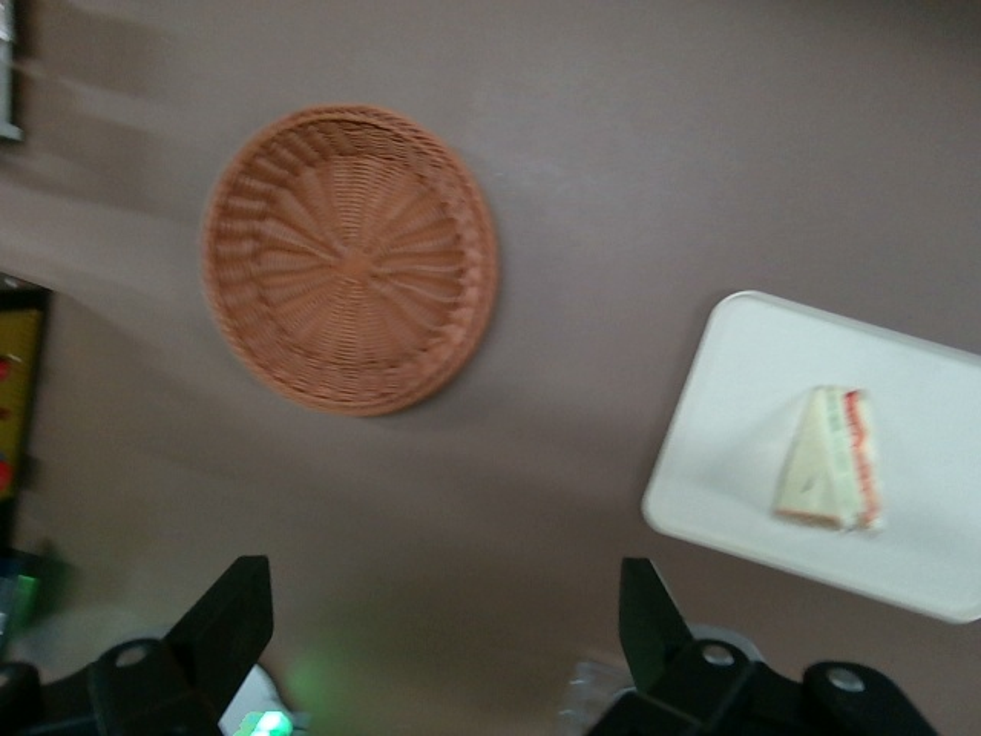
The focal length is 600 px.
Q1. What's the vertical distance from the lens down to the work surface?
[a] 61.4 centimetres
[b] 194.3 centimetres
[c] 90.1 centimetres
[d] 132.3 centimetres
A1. a

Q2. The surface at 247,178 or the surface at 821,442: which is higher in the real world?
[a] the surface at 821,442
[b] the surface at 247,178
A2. b

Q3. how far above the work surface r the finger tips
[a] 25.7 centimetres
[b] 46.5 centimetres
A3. b

